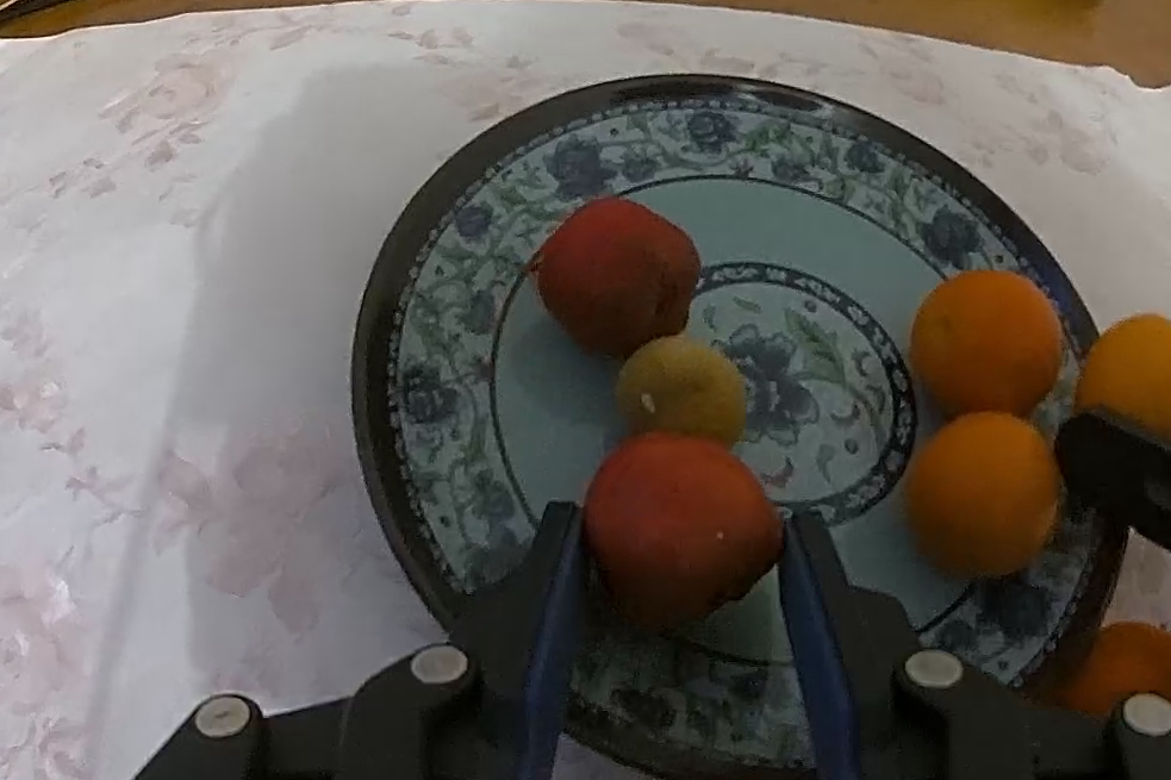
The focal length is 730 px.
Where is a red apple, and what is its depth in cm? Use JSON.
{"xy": [681, 525], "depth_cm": 10.6}
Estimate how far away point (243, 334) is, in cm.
14.6
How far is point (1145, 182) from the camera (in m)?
0.25
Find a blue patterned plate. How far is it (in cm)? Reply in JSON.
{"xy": [578, 170], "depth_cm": 17.8}
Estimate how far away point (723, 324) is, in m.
0.17
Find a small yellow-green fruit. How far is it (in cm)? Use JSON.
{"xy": [681, 388], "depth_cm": 13.2}
